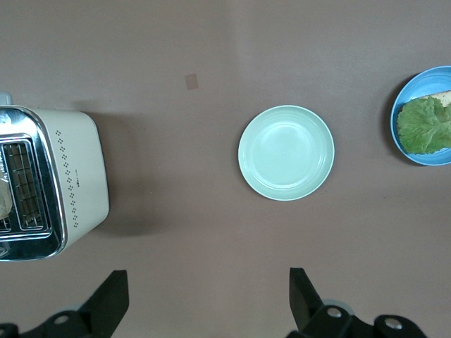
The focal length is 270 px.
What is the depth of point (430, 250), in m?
0.62
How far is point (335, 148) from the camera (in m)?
0.58
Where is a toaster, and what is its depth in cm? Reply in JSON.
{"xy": [81, 170], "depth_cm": 49.0}
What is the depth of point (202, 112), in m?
0.57
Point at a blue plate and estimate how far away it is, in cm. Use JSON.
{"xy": [420, 87], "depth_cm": 55.6}
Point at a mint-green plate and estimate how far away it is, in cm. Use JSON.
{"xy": [285, 151], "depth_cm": 57.9}
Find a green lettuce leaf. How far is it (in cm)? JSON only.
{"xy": [425, 125], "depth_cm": 53.8}
